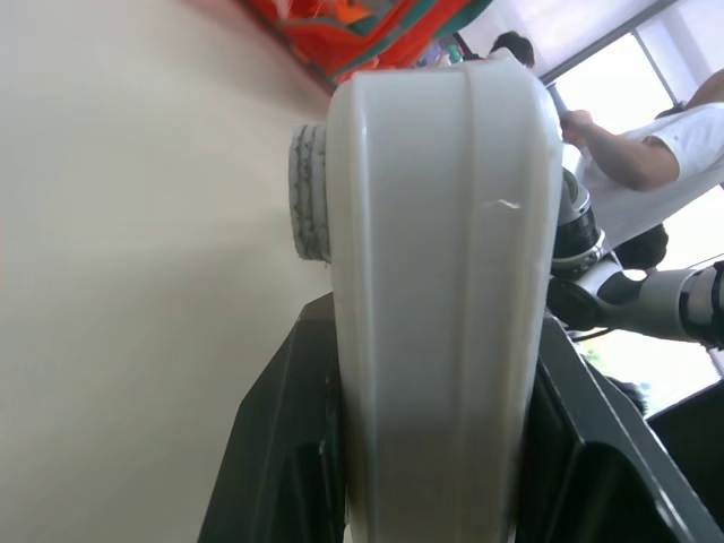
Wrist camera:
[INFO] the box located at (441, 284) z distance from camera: 5.8 cm
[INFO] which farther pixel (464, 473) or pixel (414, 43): Pixel (414, 43)
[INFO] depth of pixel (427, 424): 6.1 cm
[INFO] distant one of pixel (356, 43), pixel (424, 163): Pixel (356, 43)
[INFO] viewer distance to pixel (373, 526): 6.7 cm
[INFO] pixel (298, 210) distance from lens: 6.8 cm
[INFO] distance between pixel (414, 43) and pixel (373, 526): 50.0 cm
